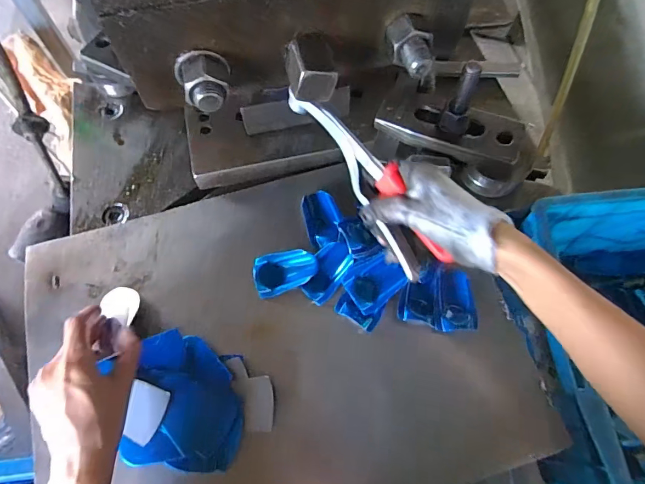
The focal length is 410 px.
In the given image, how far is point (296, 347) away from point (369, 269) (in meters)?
0.11

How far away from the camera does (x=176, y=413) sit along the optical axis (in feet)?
1.21

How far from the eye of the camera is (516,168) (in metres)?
0.44

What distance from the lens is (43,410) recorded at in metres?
0.30

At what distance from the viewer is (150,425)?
36.4 cm

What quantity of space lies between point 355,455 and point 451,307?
0.17 meters

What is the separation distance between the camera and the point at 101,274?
439 mm

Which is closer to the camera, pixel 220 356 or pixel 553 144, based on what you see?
pixel 220 356

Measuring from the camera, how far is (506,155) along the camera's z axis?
43.7cm

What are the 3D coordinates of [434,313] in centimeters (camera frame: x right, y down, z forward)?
(11.3, 7.2, 41.4)

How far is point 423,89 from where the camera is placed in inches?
20.22

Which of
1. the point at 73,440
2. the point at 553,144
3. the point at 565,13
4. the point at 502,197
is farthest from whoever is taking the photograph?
the point at 565,13

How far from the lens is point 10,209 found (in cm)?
154.6

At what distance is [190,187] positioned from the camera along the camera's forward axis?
0.49m

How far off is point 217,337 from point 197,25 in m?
0.28

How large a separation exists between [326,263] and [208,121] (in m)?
0.23

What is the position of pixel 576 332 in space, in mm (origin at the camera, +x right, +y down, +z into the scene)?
(182, 65, 294)

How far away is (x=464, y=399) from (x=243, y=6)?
1.528 feet

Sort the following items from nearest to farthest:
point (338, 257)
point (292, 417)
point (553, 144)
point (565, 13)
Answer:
point (292, 417), point (338, 257), point (553, 144), point (565, 13)

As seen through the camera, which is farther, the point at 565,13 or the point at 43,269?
the point at 565,13

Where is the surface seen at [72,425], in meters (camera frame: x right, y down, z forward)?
(-0.183, 0.134, 0.301)

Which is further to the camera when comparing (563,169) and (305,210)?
(563,169)

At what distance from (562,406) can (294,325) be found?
277mm
